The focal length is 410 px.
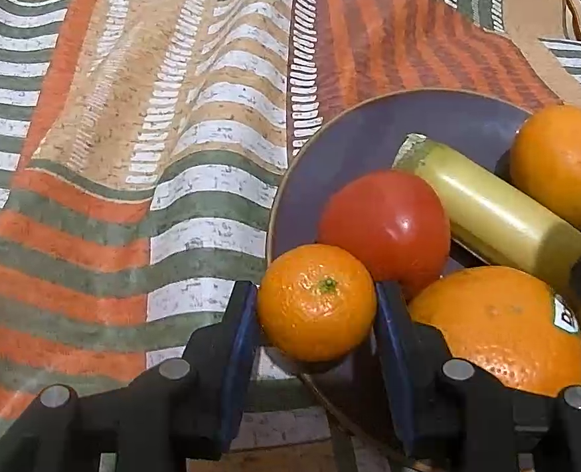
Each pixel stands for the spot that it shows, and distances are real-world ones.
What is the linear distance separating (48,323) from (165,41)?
18.2 cm

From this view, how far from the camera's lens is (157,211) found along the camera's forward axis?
0.17 m

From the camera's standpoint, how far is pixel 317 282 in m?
0.11

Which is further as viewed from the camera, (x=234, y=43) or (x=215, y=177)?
(x=234, y=43)

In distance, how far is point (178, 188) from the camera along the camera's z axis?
166 mm

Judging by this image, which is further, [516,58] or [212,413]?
[516,58]

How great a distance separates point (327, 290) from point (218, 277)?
2.13 inches

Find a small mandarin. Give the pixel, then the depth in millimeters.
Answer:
(317,302), 104 millimeters

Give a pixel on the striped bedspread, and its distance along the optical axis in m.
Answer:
[119, 93], 0.198 m

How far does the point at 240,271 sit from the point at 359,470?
8.5cm

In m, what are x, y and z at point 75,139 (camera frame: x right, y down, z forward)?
(-0.105, -0.043, 0.174)

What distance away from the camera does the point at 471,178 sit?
0.15 m

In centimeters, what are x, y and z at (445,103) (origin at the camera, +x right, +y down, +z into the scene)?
(8.3, -7.0, 19.9)

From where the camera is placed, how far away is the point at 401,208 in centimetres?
12.9

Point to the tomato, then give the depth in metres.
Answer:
[385, 226], 0.128 metres

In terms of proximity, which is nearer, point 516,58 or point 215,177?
point 215,177

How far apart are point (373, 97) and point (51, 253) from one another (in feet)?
0.56

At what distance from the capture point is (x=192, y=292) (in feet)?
0.47

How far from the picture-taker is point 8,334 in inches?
5.12

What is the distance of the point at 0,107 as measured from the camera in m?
0.19
